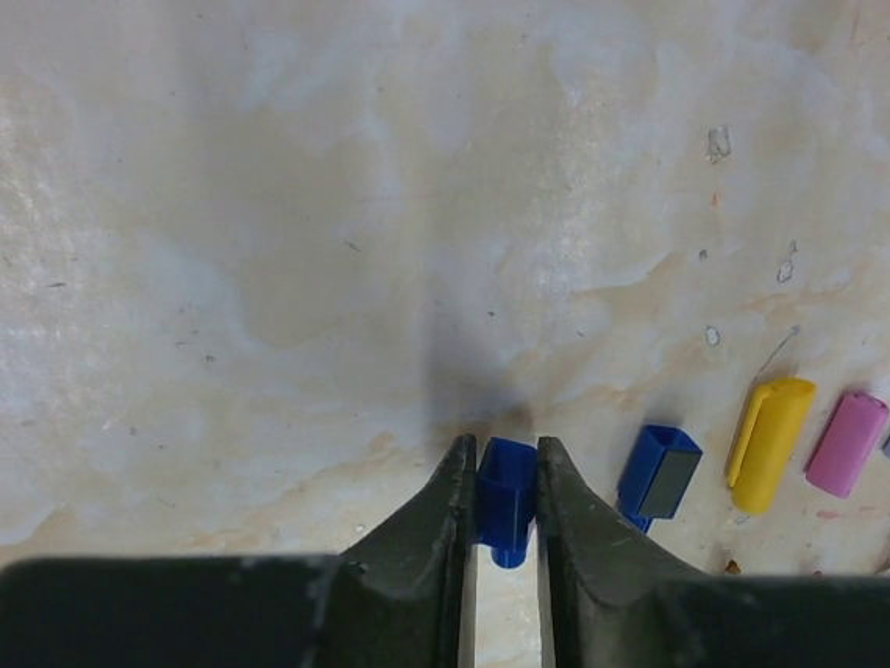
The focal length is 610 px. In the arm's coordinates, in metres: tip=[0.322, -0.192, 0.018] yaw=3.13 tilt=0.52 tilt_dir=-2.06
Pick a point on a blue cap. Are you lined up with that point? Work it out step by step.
Blue cap: at (505, 483)
Going straight down, the gripper lands at: (505, 442)
Error right in the image ≈ -0.006 m
Error up in the image ≈ 0.004 m
Image right, in the arm's axes = (cos(yaw), sin(yaw)) = (cos(3.13), sin(3.13)) = (-1.000, 0.012)
Image up, in the arm's axes = (-sin(yaw), cos(yaw)) = (-0.012, -1.000)
Move = error right × image right + error up × image up = -0.006 × (-1.000, 0.012) + 0.004 × (-0.012, -1.000) = (0.006, -0.004) m
Goal = tip + move = (0.322, -0.192) + (0.006, -0.004) = (0.328, -0.196) m
Length of the move = √(0.006² + (-0.004)²) = 0.007 m
Lined up (within 0.02 m)? 0.007 < 0.02, so yes
